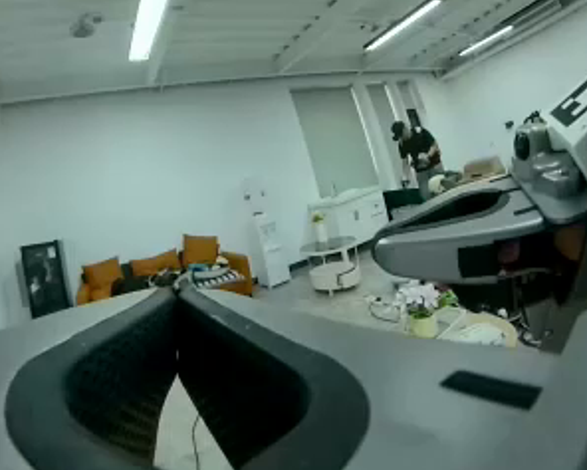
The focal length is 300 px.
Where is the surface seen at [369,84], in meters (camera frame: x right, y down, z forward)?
(1.828, -3.103, 6.207)

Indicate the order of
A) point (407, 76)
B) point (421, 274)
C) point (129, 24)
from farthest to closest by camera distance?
point (407, 76), point (129, 24), point (421, 274)

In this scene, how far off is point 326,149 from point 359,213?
1300 millimetres

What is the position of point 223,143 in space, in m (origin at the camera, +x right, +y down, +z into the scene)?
(-0.985, -1.317, 4.180)

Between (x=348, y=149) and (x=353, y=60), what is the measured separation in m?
1.842

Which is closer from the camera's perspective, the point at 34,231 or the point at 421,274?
the point at 421,274

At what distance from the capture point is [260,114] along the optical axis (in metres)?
4.565

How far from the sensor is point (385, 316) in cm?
279.8

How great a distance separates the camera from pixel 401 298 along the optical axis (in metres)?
1.281

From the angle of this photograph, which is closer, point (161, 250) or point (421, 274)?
point (421, 274)

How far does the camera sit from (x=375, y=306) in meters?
3.028

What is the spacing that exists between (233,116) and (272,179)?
45.89 inches

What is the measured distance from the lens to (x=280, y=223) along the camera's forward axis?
4712 millimetres

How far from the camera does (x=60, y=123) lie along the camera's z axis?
284.5 cm

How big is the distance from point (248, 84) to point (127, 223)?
2.950 metres

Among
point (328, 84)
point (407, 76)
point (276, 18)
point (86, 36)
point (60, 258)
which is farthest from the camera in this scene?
point (407, 76)

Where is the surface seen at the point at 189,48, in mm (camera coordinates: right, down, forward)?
(-1223, -2392, 3185)

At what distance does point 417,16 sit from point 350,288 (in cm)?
351.7

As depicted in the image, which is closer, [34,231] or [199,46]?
[34,231]

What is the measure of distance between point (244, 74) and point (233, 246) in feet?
8.727

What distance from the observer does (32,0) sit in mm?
1276

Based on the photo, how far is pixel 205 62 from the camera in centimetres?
377.5

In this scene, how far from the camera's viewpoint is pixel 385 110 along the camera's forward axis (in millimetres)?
6418
